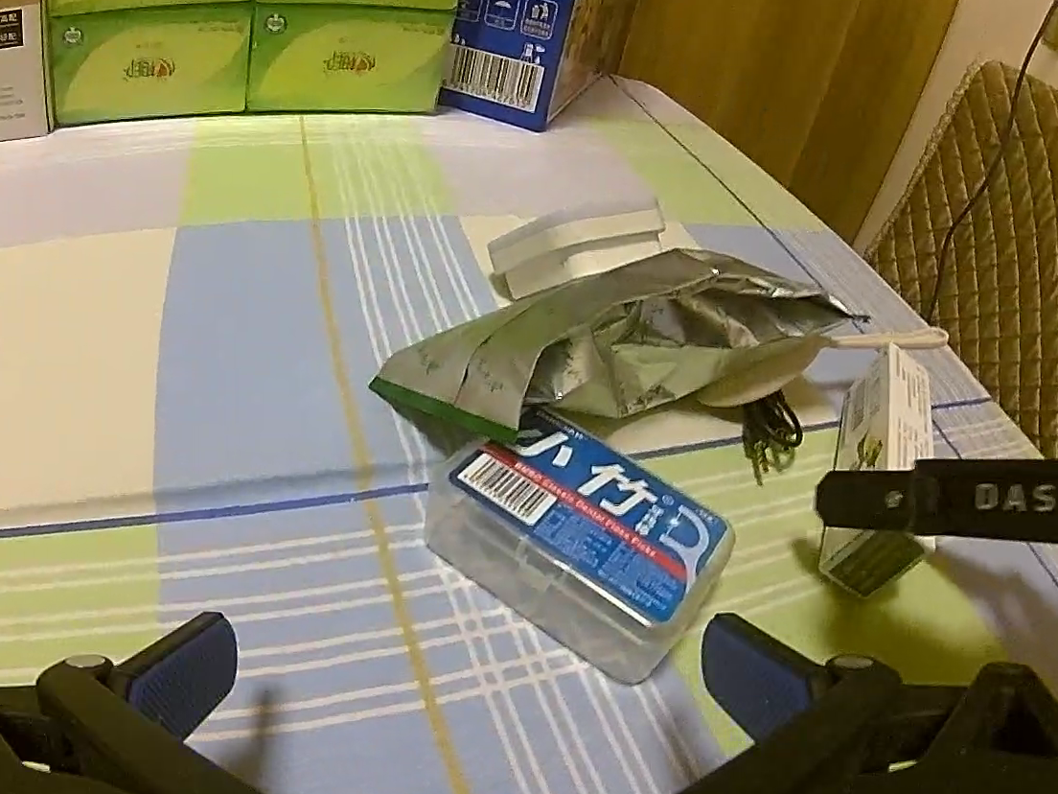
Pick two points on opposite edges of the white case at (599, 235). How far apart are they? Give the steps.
Real size ≈ 7.8 cm
Opposite edges: (492, 270), (662, 215)
Size in the image = √((662 − 492)² + (270 − 215)²) = 179 px
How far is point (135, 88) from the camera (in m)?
0.380
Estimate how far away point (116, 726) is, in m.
0.075
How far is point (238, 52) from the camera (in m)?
0.387
